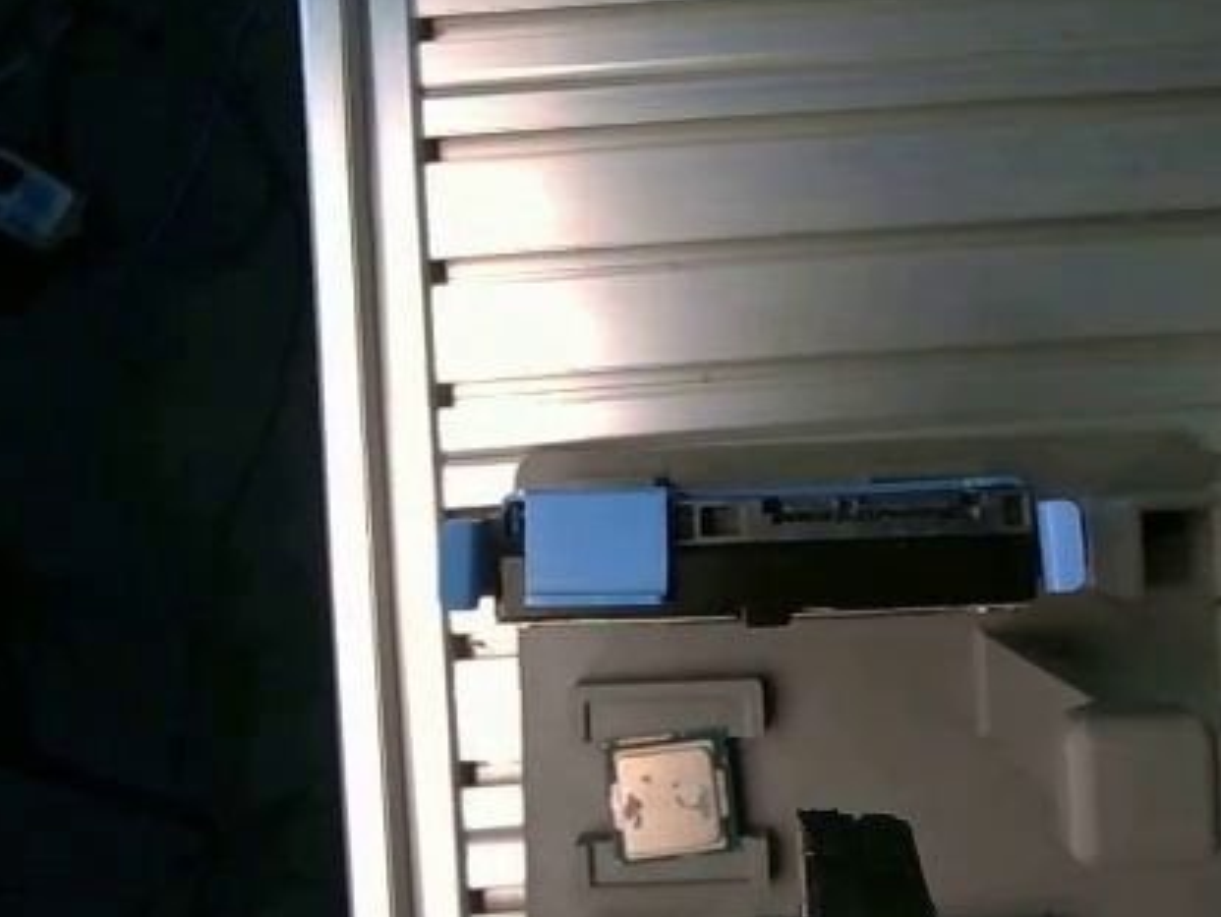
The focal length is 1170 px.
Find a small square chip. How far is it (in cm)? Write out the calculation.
Location: (665, 788)
Endpoints: (612, 804), (729, 795)
Size in pixels = sqrt((729 - 612)**2 + (804 - 795)**2) = 117 px
Physical size ~ 3.5 cm
Distance = focal length * physical size / size in pixels = 1170 * 3.5 / 117 = 35.0 cm
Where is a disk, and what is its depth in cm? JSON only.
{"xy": [809, 544], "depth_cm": 21.6}
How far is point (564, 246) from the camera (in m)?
0.375
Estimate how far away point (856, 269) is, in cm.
37.5
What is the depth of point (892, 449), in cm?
37.0
